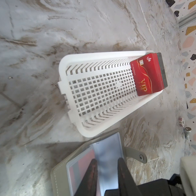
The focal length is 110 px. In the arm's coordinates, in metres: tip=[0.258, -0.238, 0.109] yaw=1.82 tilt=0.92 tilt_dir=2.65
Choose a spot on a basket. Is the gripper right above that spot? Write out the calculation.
Basket: at (63, 67)
Spot straight below the gripper: (66, 146)
Error right in the picture ≈ -0.026 m
Error up in the picture ≈ 0.093 m
Picture right, in the arm's axes = (cos(yaw), sin(yaw)) = (cos(1.82), sin(1.82)) = (-0.247, 0.969)
Picture up, in the arm's axes = (-sin(yaw), cos(yaw)) = (-0.969, -0.247)
Move = error right * picture right + error up * picture up = -0.026 * (-0.247, 0.969) + 0.093 * (-0.969, -0.247) = (-0.084, -0.048) m
Goal = tip + move = (0.258, -0.238) + (-0.084, -0.048) = (0.174, -0.286) m
Distance to move = sqrt((-0.084)^2 + (-0.048)^2) = 0.097 m
Lined up (within 0.02 m)? 0.097 >= 0.02, so no
